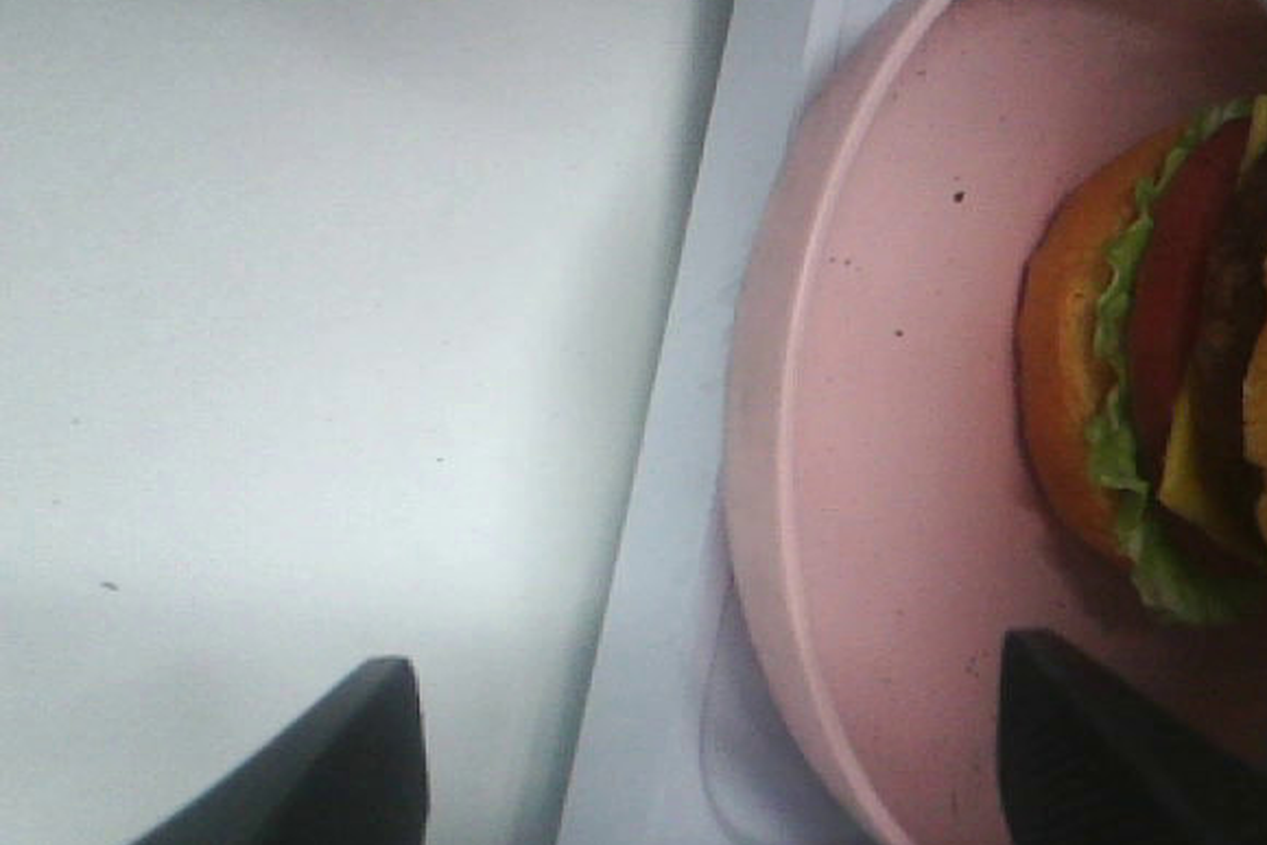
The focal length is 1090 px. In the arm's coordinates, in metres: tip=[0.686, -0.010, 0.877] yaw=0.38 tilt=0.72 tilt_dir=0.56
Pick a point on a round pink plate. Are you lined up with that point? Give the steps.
Round pink plate: at (896, 540)
Going straight down, the gripper lands at: (302, 498)
Offset right in the picture ≈ 0.110 m
Offset up in the picture ≈ -0.019 m
Picture right, in the arm's axes = (cos(yaw), sin(yaw)) = (cos(0.38), sin(0.38)) = (0.929, 0.371)
Picture up, in the arm's axes = (-sin(yaw), cos(yaw)) = (-0.371, 0.929)
Move = offset right × picture right + offset up × picture up = 0.110 × (0.929, 0.371) + (-0.019) × (-0.371, 0.929) = (0.109, 0.023) m
New position = tip + move = (0.686, -0.010) + (0.109, 0.023) = (0.795, 0.013) m
Distance to move = √(0.109² + 0.023²) = 0.111 m
Lined up (within 0.02 m)? 0.111 ≥ 0.02, so no
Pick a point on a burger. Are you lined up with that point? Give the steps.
Burger: at (1206, 330)
Going straight down, the gripper lands at: (302, 498)
Offset right in the picture ≈ 0.146 m
Offset up in the picture ≈ 0.028 m
Picture right, in the arm's axes = (cos(yaw), sin(yaw)) = (cos(0.38), sin(0.38)) = (0.929, 0.371)
Picture up, in the arm's axes = (-sin(yaw), cos(yaw)) = (-0.371, 0.929)
Move = offset right × picture right + offset up × picture up = 0.146 × (0.929, 0.371) + 0.028 × (-0.371, 0.929) = (0.125, 0.080) m
New position = tip + move = (0.686, -0.010) + (0.125, 0.080) = (0.811, 0.070) m
Distance to move = √(0.125² + 0.080²) = 0.148 m
Lined up (within 0.02 m)? 0.148 ≥ 0.02, so no
